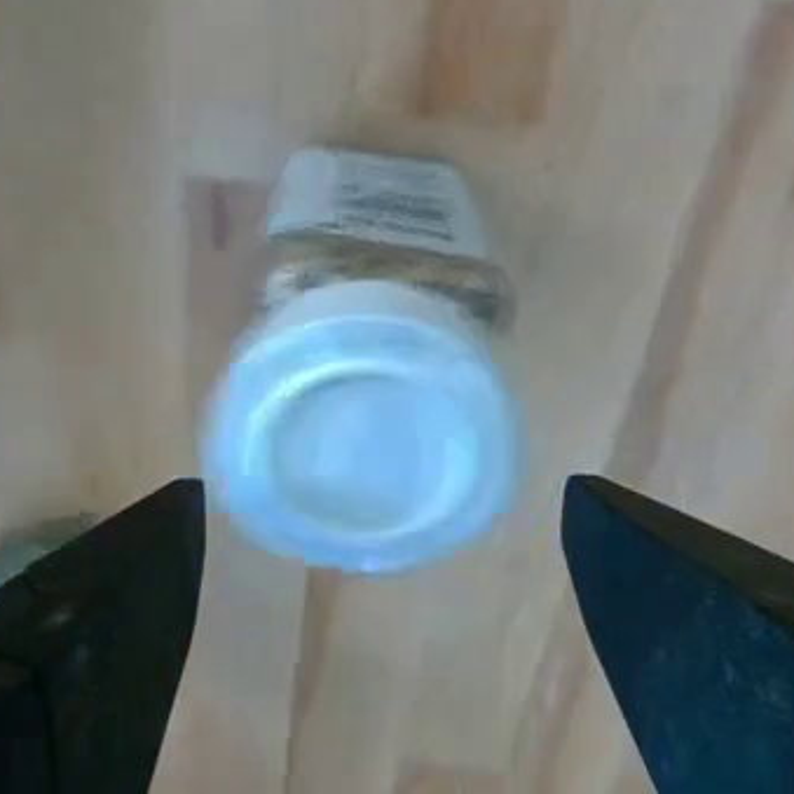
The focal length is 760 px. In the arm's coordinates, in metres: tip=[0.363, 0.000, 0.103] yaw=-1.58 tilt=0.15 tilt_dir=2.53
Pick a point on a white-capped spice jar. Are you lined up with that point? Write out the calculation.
White-capped spice jar: pixel (361, 448)
Spot straight below the gripper: (380, 508)
Error right in the image ~ -0.003 m
Error up in the image ~ 0.009 m
Image right, in the arm's axes = (cos(yaw), sin(yaw)) = (cos(-1.58), sin(-1.58)) = (-0.009, -1.000)
Image up, in the arm's axes = (-sin(yaw), cos(yaw)) = (1.000, -0.009)
Move = error right * image right + error up * image up = -0.003 * (-0.009, -1.000) + 0.009 * (1.000, -0.009) = (0.009, 0.003) m
Target = tip + move = (0.363, 0.000) + (0.009, 0.003) = (0.372, 0.003) m
Distance to move = sqrt(0.009**2 + 0.003**2) = 0.009 m
Lined up (within 0.02 m)? 0.009 < 0.02, so yes
